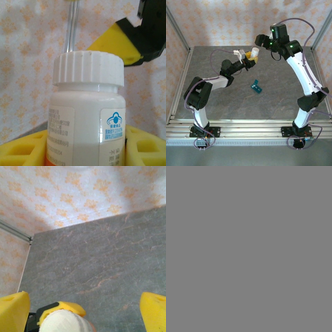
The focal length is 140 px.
[request] How far apart are the ribbed cap at (x=88, y=69) and the white bottle at (x=87, y=117) in real space, point to point (centimetres)? Just the number.
[reply] 2.1
[request] Point (x=105, y=7) or the ribbed cap at (x=88, y=69): which one is nearer the camera?
[reply] ribbed cap at (x=88, y=69)
[request] What distance is the white bottle at (x=87, y=117) from the camera at (centimetres)? Just the number.
[reply] 5.8
[request] Which one is closer up, point (x=79, y=49) or point (x=99, y=126)?
[reply] point (x=99, y=126)
[request] Estimate depth: point (x=93, y=64). Give it in centimetres. Just the number.
[reply] 6.2
[request] Is point (x=145, y=100) or is point (x=109, y=139) the farther one from the camera?
[reply] point (x=145, y=100)
[request] Let me know whether point (x=43, y=90) is farther from the camera than 100 cm.
[reply] No
